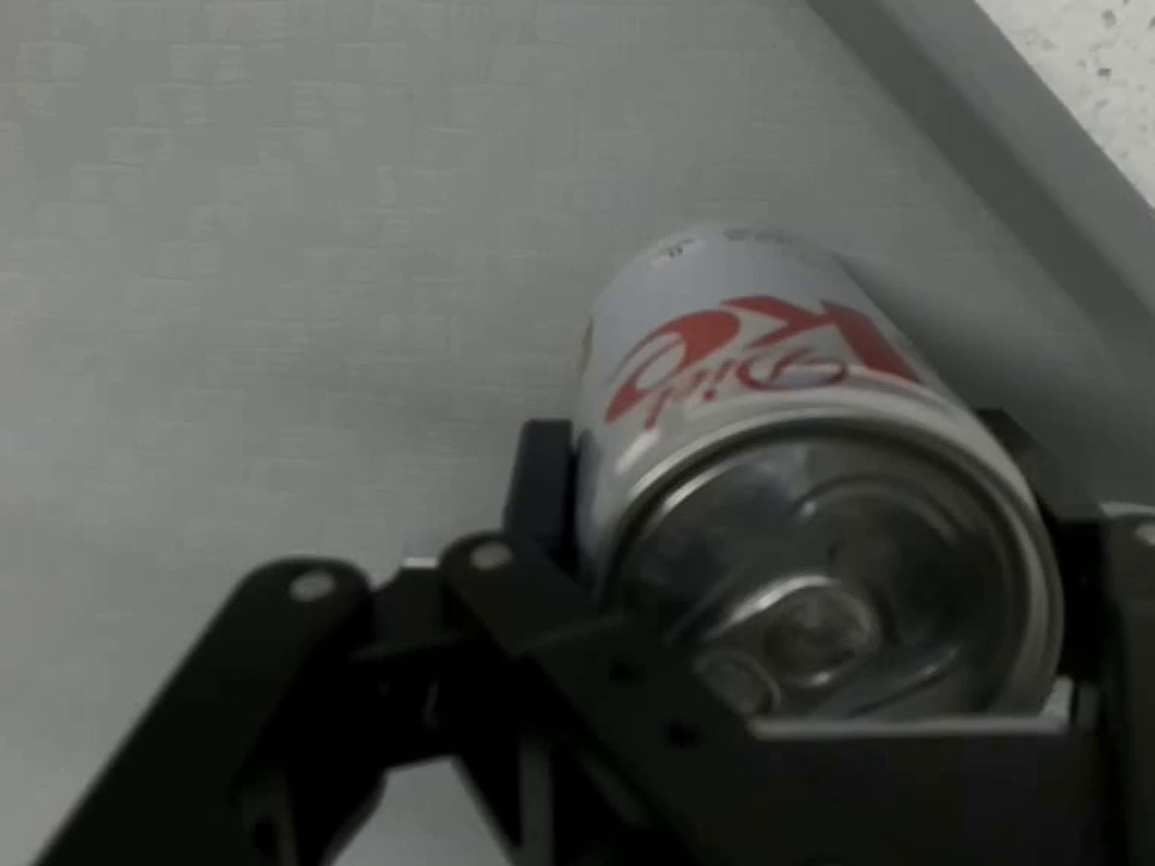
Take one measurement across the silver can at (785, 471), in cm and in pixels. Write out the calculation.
Actual size ≈ 5.2 cm
Opposite edges: (579, 471), (1018, 471)
Size in the image = 1018 - 579 = 439 px
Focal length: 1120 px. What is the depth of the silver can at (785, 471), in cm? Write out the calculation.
Distance from the camera = focal length * actual size / size in the image = 1120 * 5.2 / 439 = 13.3 cm
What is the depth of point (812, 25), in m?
0.221
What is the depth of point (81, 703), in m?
0.290
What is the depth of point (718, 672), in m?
0.133
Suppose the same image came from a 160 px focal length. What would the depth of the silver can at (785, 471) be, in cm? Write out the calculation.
Distance from the camera = focal length * actual size / size in the image = 160 * 5.2 / 439 = 1.9 cm
